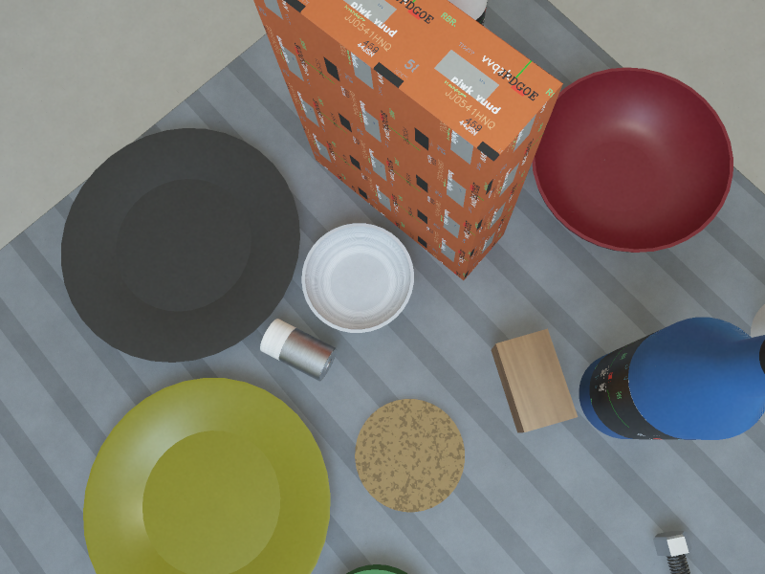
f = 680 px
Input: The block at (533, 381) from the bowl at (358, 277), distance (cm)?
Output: Roughly 18.6 cm
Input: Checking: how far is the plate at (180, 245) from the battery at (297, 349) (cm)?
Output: Roughly 16.4 cm
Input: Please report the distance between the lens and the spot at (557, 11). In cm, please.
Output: Roughly 68.7 cm
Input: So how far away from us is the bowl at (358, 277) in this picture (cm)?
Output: Roughly 63.5 cm
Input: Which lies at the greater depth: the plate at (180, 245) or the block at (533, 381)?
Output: The plate
